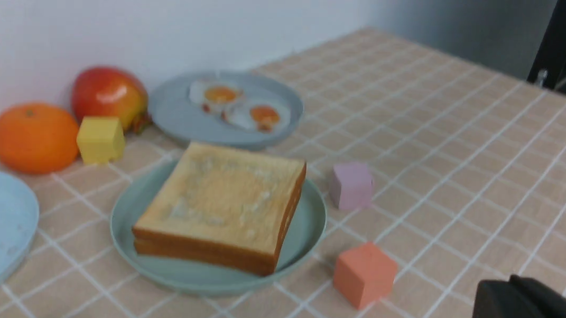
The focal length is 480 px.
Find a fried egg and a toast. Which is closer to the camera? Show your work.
Fried egg: pixel (214, 94), depth ≈ 62.5 cm
Toast: pixel (214, 221), depth ≈ 39.1 cm
Compare the depths: 39.1 < 62.5
Answer: toast
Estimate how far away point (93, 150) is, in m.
0.487
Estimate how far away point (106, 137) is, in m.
0.481
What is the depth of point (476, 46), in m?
1.427
